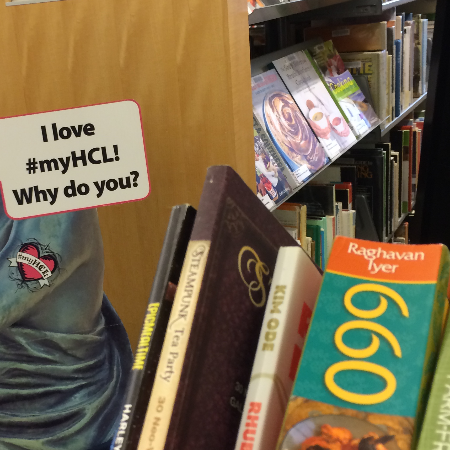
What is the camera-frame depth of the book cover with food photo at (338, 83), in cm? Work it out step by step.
Edge pixels: (318, 44), (369, 130)
True size across the view: about 33.7 cm
Apparent size = sqrt((369 - 318)^2 + (130 - 44)^2) = 100 px
Focal length: about 630 px
Distance from the camera = focal length * true size / apparent size = 630 * 33.7 / 100 = 212.3 cm
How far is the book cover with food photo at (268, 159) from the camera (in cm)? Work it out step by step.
Edge pixels: (253, 115), (286, 199)
True size across the view: about 21.6 cm
Apparent size = sqrt((286 - 253)^2 + (199 - 115)^2) = 90 px
Distance from the camera = focal length * true size / apparent size = 630 * 21.6 / 90 = 151.2 cm
